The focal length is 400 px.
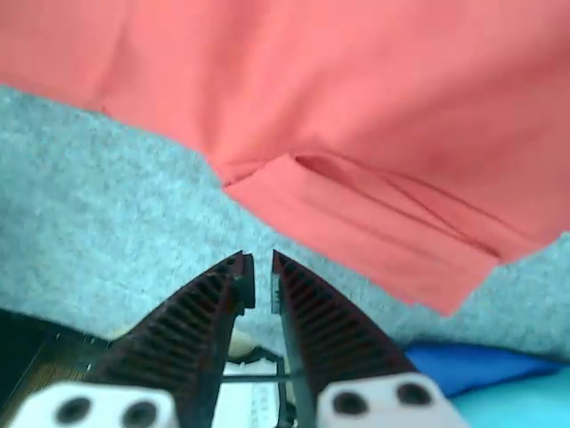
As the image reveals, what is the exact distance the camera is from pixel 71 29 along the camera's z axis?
5.32 inches

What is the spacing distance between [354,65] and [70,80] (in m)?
0.100

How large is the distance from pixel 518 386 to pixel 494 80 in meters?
0.149

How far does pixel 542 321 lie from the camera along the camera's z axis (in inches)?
8.21

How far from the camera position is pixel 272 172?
16.3 cm

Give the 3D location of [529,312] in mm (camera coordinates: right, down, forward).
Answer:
(127, 52, 206)

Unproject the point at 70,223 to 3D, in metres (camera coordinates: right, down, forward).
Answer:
(-0.096, 0.006, 0.187)

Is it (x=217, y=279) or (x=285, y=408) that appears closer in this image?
(x=217, y=279)

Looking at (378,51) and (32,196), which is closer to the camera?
(378,51)

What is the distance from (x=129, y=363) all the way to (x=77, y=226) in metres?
0.122

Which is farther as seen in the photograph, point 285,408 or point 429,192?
point 285,408

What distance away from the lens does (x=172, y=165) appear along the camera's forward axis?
0.541 feet

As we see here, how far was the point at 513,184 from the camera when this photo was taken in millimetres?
158

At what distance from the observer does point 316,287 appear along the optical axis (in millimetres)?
114

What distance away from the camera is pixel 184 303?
0.105 m

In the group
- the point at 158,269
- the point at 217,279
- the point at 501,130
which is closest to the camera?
the point at 217,279

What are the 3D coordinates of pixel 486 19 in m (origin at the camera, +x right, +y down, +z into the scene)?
(0.065, -0.059, 0.126)

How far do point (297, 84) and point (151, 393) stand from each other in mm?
107

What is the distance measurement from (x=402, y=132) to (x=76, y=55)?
119 millimetres

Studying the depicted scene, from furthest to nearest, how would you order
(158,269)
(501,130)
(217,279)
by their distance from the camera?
(158,269), (501,130), (217,279)

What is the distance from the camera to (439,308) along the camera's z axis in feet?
0.655

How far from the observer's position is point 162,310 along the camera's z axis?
0.102 m

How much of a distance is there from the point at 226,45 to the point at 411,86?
0.064m
